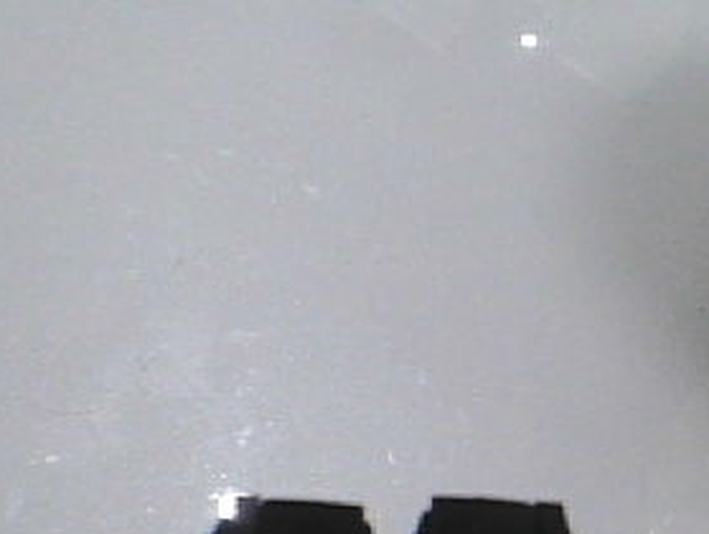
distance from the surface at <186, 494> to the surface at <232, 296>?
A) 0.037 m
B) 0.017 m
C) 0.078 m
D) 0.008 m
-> C)
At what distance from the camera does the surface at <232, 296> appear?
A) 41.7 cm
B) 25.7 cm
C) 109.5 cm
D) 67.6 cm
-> A)
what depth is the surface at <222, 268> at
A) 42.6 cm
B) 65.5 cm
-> A)
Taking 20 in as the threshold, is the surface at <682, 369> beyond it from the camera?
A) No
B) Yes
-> A)
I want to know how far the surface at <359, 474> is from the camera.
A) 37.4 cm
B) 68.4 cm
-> A)
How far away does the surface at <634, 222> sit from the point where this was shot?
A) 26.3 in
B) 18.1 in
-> B)
